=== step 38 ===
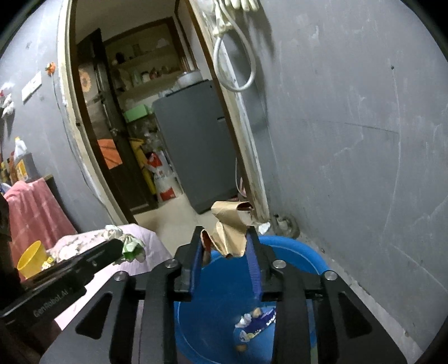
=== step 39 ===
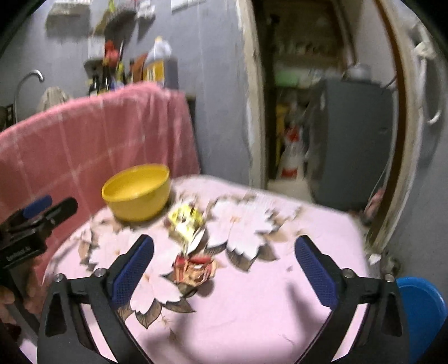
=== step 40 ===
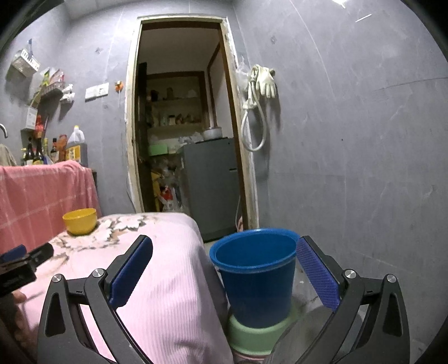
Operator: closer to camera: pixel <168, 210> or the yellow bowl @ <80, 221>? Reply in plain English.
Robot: Looking at pixel <168, 210> and the yellow bowl @ <80, 221>, the camera sits closer to the yellow bowl @ <80, 221>.
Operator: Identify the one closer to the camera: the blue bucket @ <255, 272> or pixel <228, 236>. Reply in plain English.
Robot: Of pixel <228, 236> and the blue bucket @ <255, 272>, the one nearer the lens is the blue bucket @ <255, 272>.
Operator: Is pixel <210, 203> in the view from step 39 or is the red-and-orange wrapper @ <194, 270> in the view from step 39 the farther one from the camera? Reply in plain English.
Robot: For pixel <210, 203> in the view from step 39 versus the red-and-orange wrapper @ <194, 270> in the view from step 39, the deeper object is pixel <210, 203> in the view from step 39.
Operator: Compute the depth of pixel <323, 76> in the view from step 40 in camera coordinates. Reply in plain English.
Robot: The camera is separated from pixel <323, 76> in the view from step 40 by 51 cm.
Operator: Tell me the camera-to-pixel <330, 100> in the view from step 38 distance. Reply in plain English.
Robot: Relative to the camera, pixel <330, 100> in the view from step 38 sits at a depth of 36 cm.
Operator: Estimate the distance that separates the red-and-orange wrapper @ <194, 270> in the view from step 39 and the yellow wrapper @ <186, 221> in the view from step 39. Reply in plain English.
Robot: The straight-line distance between the red-and-orange wrapper @ <194, 270> in the view from step 39 and the yellow wrapper @ <186, 221> in the view from step 39 is 9 cm.
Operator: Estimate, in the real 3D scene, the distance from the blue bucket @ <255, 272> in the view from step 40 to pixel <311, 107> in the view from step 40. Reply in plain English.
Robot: The actual distance between the blue bucket @ <255, 272> in the view from step 40 and pixel <311, 107> in the view from step 40 is close to 69 cm.
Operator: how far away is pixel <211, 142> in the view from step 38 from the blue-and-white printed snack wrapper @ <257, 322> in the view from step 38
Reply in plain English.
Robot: The blue-and-white printed snack wrapper @ <257, 322> in the view from step 38 and pixel <211, 142> in the view from step 38 sit about 99 cm from each other.
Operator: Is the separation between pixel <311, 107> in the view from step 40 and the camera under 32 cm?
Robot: nope
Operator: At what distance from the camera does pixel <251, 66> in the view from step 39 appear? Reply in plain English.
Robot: Pixel <251, 66> in the view from step 39 is at a depth of 50 cm.
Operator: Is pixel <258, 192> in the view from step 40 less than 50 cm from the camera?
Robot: nope
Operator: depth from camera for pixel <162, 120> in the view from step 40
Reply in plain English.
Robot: The camera is separated from pixel <162, 120> in the view from step 40 by 207 cm.
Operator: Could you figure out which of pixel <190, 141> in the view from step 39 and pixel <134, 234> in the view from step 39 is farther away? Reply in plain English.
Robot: Depth comparison of pixel <190, 141> in the view from step 39 and pixel <134, 234> in the view from step 39: the farther is pixel <190, 141> in the view from step 39.
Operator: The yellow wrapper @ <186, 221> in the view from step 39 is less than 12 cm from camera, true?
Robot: nope
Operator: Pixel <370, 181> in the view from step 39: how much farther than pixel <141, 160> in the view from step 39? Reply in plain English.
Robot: With pixel <141, 160> in the view from step 39 set to zero depth, pixel <370, 181> in the view from step 39 sits at 38 cm.
